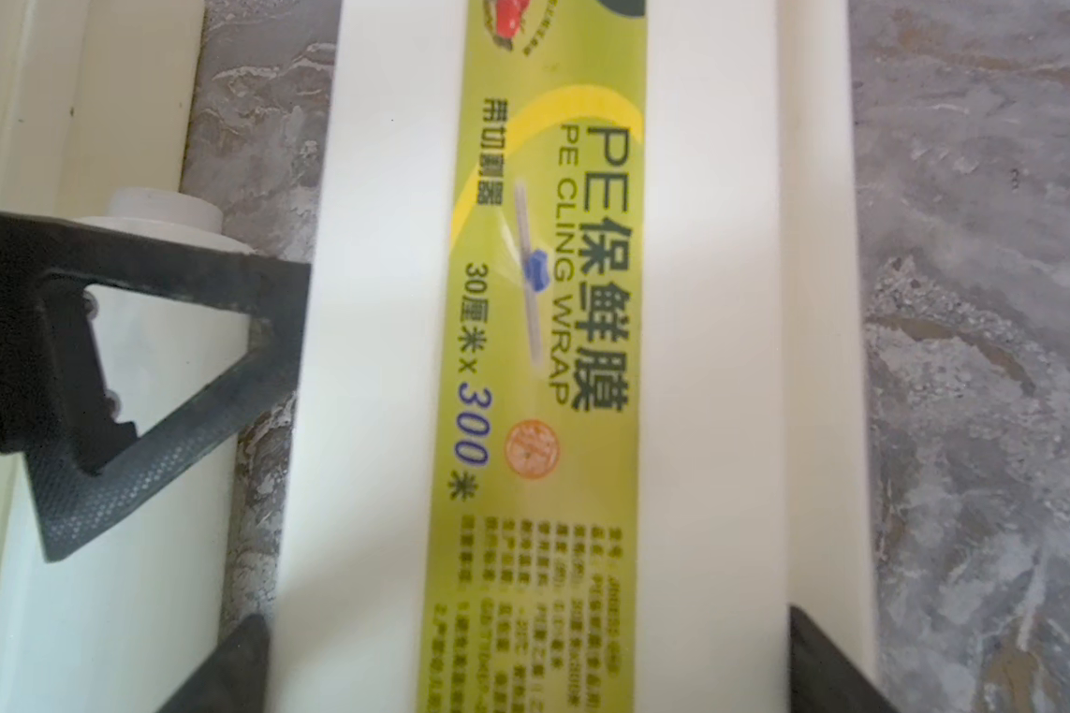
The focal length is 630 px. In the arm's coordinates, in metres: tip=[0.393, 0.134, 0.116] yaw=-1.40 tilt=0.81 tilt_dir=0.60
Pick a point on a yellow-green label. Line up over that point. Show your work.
Yellow-green label: at (525, 686)
Spot straight below the gripper: (527, 648)
Error right in the image ≈ 0.004 m
Error up in the image ≈ -0.003 m
Image right, in the arm's axes = (cos(yaw), sin(yaw)) = (cos(-1.40), sin(-1.40)) = (0.170, -0.985)
Image up, in the arm's axes = (-sin(yaw), cos(yaw)) = (0.985, 0.170)
Move = error right · image right + error up · image up = 0.004 · (0.170, -0.985) + (-0.003) · (0.985, 0.170) = (-0.002, -0.004) m
Target = tip + move = (0.393, 0.134) + (-0.002, -0.004) = (0.391, 0.130) m
Length of the move = √((-0.002)² + (-0.004)²) = 0.004 m
Lined up to begin with (within 0.02 m)? 0.004 < 0.02, so yes
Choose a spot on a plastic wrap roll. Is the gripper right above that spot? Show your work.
Plastic wrap roll: at (101, 619)
Spot straight below the gripper: (527, 648)
Error right in the image ≈ -0.162 m
Error up in the image ≈ -0.019 m (as if seen from straight overhead; perspective puts the point's pixel above the landing spot)
Image right, in the arm's axes = (cos(yaw), sin(yaw)) = (cos(-1.40), sin(-1.40)) = (0.170, -0.985)
Image up, in the arm's axes = (-sin(yaw), cos(yaw)) = (0.985, 0.170)
Move = error right · image right + error up · image up = -0.162 · (0.170, -0.985) + (-0.019) · (0.985, 0.170) = (-0.046, 0.156) m
Target = tip + move = (0.393, 0.134) + (-0.046, 0.156) = (0.347, 0.290) m
Length of the move = √((-0.046)² + 0.156²) = 0.163 m
Lined up (within 0.02 m)? 0.163 ≥ 0.02, so no
